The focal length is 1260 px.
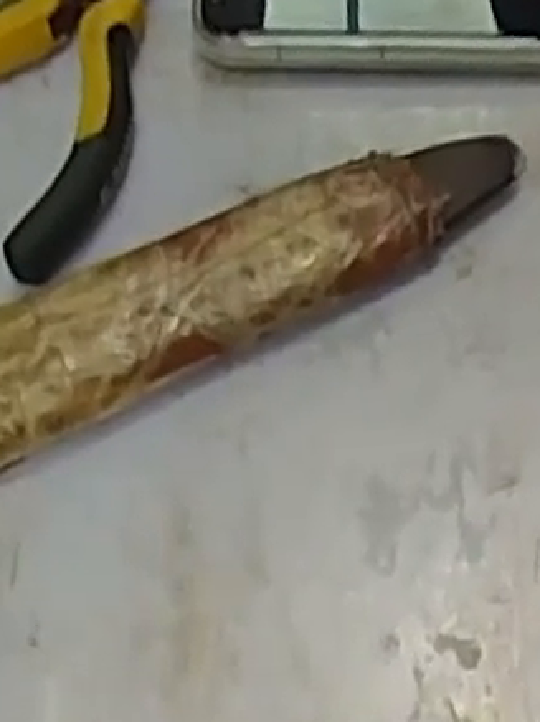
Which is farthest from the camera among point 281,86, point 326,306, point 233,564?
point 281,86

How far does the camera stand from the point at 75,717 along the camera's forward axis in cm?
29.4

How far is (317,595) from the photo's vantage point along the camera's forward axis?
0.303 meters

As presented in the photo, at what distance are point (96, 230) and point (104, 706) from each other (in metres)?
0.134

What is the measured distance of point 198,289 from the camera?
33.5 centimetres

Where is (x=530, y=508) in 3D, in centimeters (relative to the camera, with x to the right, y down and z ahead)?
(6.6, 3.7, 31.1)

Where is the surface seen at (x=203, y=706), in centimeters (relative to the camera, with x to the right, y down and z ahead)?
(-1.6, 8.1, 29.2)

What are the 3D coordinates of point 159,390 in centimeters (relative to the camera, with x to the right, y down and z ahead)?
(-2.8, 0.8, 33.1)

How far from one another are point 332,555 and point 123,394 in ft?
0.224

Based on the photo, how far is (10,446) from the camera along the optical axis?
32.0 cm

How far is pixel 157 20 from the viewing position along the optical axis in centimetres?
40.3

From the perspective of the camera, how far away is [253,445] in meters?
0.325

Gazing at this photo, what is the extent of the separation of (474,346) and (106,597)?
118mm

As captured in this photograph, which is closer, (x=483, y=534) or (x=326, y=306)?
(x=483, y=534)

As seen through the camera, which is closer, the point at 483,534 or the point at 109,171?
the point at 483,534

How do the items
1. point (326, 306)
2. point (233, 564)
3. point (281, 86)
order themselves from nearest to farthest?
point (233, 564) → point (326, 306) → point (281, 86)

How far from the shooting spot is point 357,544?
309 mm

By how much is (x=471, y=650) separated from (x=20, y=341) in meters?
0.137

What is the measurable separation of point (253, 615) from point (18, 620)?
0.057 meters

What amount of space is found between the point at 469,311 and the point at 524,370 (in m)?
0.024

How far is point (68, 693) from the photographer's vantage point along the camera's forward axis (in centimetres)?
29.7

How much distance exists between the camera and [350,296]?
0.344 meters
